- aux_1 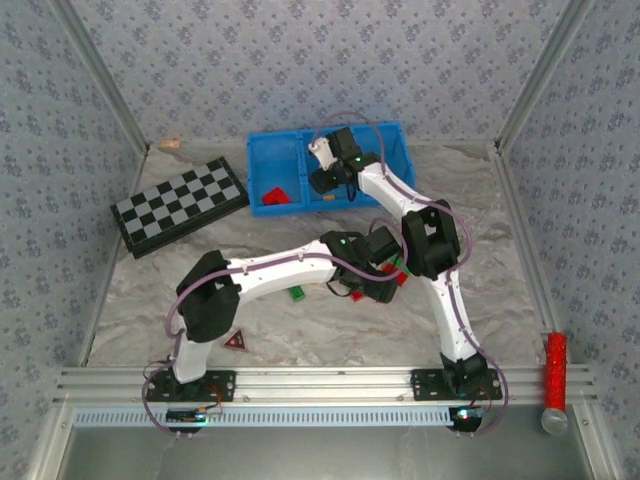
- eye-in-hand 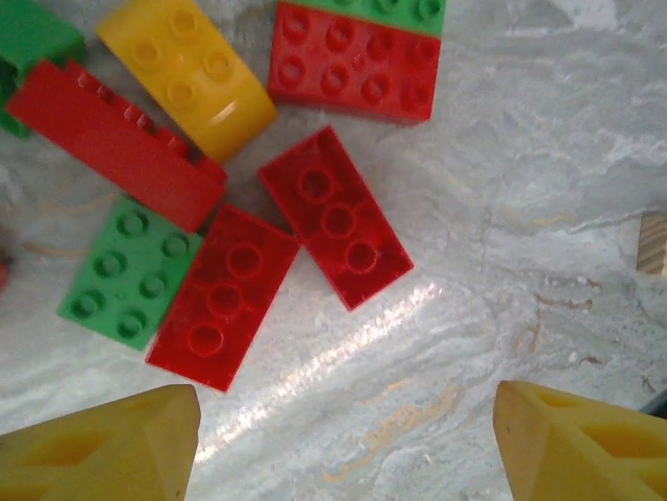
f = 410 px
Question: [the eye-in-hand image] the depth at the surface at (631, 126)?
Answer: 20.2 cm

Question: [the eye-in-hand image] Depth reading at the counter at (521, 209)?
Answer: 19.5 cm

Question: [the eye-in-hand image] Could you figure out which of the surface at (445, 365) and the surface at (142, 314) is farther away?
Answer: the surface at (445, 365)

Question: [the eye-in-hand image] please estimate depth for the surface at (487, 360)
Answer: 20.2 cm

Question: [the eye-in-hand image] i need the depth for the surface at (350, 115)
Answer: 16.8 cm

